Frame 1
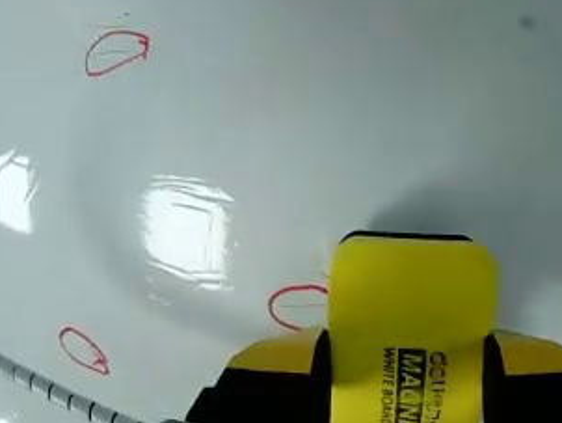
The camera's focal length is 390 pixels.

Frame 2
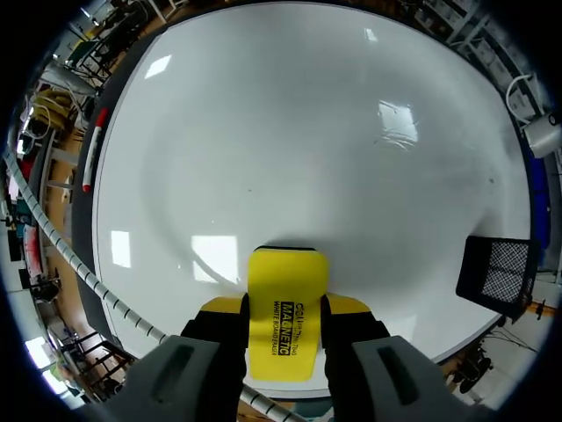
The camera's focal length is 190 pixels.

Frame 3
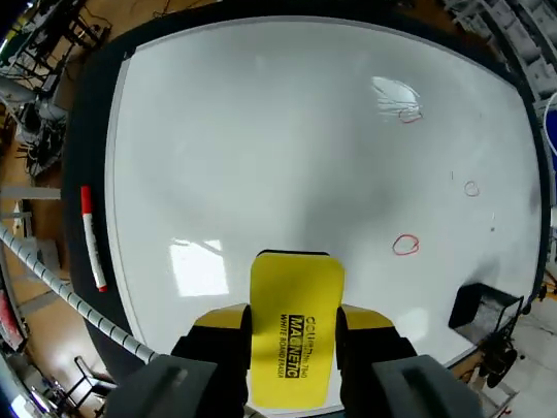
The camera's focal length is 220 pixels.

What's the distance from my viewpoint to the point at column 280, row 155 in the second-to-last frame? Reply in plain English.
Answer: Its depth is about 6 inches.
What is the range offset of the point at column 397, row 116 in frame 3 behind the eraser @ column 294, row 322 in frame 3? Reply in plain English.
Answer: Estimated 5 inches.
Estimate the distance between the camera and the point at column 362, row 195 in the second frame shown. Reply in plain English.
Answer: Looks like 5 inches.
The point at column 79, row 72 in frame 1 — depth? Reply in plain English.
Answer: Around 7 inches.
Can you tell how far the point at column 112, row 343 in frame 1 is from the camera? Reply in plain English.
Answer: About 8 inches.
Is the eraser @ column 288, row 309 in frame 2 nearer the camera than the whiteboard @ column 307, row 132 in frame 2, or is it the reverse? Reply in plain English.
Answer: the eraser
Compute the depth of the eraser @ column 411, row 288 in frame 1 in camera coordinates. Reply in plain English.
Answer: It's roughly 4 inches from the lens.
